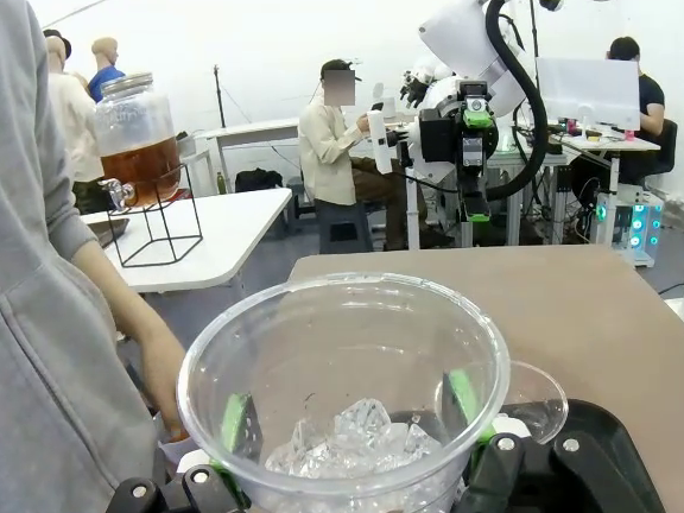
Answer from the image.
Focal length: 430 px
distance from camera to point (x=572, y=443)?
(1) 0.05 meters
(2) 0.10 meters
2

Which of the two, point (x=650, y=145) or point (x=675, y=39), is further from the camera?
(1) point (x=675, y=39)
(2) point (x=650, y=145)
1

Where along the depth axis is point (x=355, y=222), counting from the camera?
(1) 8.96 meters
(2) 2.61 meters
(3) 3.93 meters
(4) 5.94 meters
2

I'd like the distance from the camera to point (x=173, y=103).
(1) 5.10 meters
(2) 10.32 meters
(3) 7.25 meters
(4) 3.58 meters
4

Which of point (x=659, y=7) and point (x=102, y=369) is the camera farther from?
(1) point (x=102, y=369)
(2) point (x=659, y=7)
2

